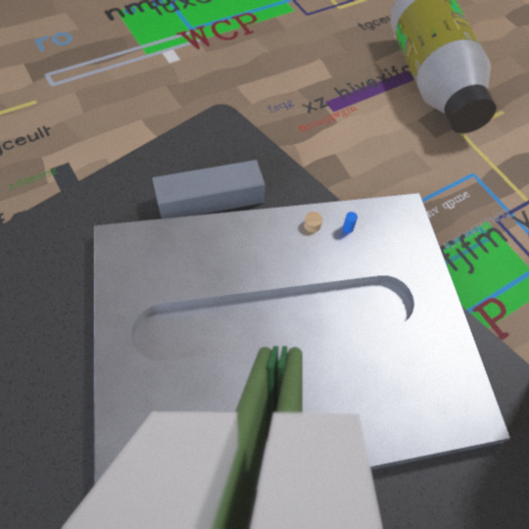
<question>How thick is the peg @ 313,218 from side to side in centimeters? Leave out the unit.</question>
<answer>1</answer>
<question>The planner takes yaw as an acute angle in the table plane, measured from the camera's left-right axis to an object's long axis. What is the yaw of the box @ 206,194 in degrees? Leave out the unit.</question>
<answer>15</answer>
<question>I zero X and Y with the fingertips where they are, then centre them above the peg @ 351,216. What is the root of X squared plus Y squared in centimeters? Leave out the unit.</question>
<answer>12</answer>
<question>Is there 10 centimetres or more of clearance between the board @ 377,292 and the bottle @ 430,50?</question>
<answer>no</answer>
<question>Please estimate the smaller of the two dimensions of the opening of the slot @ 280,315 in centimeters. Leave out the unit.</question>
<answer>3</answer>
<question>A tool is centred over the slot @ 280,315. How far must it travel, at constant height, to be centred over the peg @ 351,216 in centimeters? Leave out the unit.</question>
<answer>7</answer>
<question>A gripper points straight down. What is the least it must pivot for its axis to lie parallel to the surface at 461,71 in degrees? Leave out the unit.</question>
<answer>57</answer>
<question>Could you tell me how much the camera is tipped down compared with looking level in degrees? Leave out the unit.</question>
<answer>61</answer>
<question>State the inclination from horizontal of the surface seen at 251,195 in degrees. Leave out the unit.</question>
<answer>90</answer>
